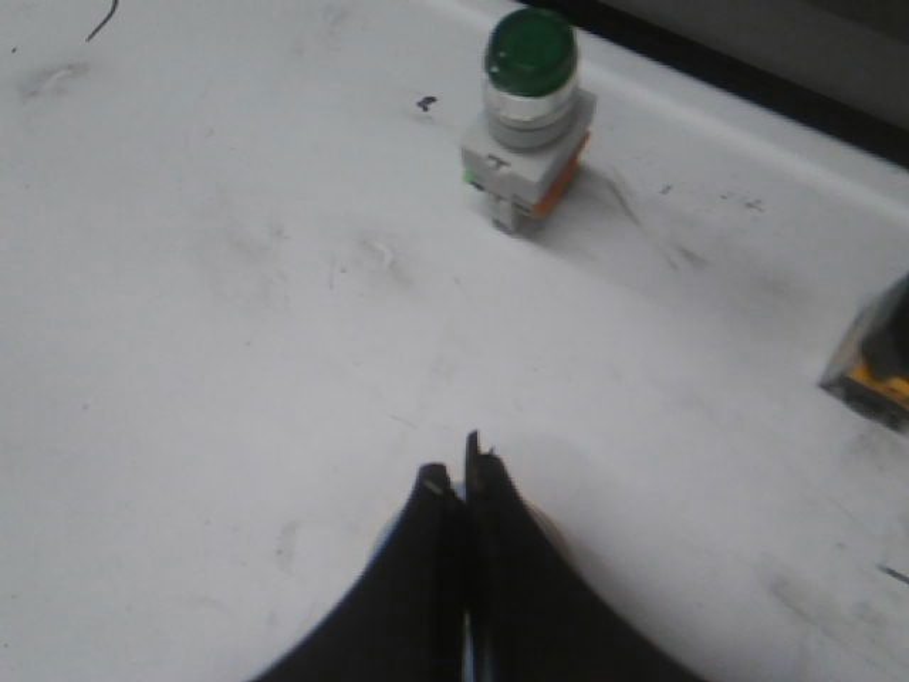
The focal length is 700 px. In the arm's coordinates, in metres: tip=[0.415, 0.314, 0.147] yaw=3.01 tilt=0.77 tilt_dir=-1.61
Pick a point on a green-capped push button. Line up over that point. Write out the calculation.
Green-capped push button: at (531, 53)
Where the gripper would land: (501, 569)
Error right in the image ~ 0.017 m
Error up in the image ~ 0.124 m
Image right, in the arm's axes = (cos(yaw), sin(yaw)) = (cos(3.01), sin(3.01)) = (-0.991, 0.131)
Image up, in the arm's axes = (-sin(yaw), cos(yaw)) = (-0.131, -0.991)
Move = error right * image right + error up * image up = 0.017 * (-0.991, 0.131) + 0.124 * (-0.131, -0.991) = (-0.033, -0.121) m
New position = tip + move = (0.415, 0.314) + (-0.033, -0.121) = (0.382, 0.193) m
Distance to move = sqrt((-0.033)**2 + (-0.121)**2) = 0.125 m
Lined up already (within 0.02 m)? 0.125 >= 0.02, so no
